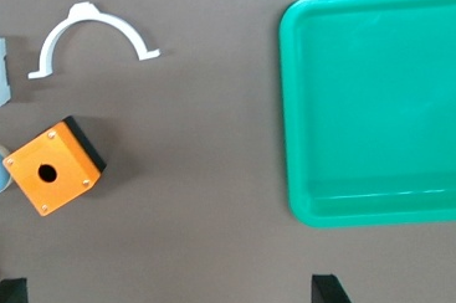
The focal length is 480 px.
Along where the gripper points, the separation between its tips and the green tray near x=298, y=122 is 0.367 meters.
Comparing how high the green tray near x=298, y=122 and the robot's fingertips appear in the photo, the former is higher.
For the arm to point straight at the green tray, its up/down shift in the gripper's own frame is 0.004 meters up.
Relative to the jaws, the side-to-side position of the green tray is 0.121 meters right.
